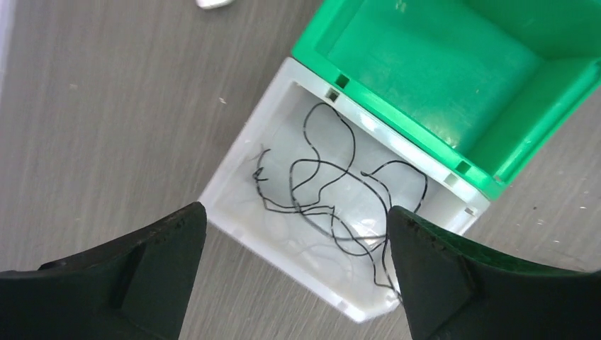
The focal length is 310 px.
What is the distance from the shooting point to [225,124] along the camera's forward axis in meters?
0.28

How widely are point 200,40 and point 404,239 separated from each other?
0.23 metres

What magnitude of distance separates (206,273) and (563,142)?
0.34 meters

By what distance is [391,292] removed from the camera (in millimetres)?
243

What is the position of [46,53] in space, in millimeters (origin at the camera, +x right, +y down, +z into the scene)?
(-235, -110, 280)

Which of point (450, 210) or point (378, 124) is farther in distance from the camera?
point (450, 210)

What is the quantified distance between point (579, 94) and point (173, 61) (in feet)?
1.01

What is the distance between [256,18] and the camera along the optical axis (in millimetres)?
253

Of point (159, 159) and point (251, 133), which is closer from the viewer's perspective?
point (251, 133)

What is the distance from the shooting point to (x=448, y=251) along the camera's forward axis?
8.7 centimetres

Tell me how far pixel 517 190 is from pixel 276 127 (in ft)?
0.70

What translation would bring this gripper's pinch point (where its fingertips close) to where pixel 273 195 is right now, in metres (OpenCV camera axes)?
(-0.021, 0.003, 0.130)

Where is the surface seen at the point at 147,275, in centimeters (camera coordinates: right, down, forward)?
(-4.6, 3.1, 9.2)

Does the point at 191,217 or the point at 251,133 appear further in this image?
the point at 251,133

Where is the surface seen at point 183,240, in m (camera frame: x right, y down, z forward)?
(-0.046, 0.027, 0.120)

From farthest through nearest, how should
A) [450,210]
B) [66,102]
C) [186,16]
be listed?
[66,102] > [186,16] > [450,210]

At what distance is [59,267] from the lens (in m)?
0.07

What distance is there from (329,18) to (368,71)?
0.08 m

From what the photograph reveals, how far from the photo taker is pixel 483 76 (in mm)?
241

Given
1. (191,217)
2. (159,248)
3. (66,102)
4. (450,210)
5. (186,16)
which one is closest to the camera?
(159,248)

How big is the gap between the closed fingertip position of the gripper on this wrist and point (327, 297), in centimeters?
9.6

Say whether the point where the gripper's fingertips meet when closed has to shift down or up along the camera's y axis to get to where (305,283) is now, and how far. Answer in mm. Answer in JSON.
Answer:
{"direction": "down", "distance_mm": 60}

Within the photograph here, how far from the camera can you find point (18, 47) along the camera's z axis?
0.926ft

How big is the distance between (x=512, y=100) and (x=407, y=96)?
0.266ft

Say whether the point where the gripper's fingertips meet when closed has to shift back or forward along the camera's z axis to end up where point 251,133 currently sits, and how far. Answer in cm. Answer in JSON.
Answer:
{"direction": "forward", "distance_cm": 4.6}

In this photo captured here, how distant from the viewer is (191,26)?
0.854 feet

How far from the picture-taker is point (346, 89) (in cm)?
18.2
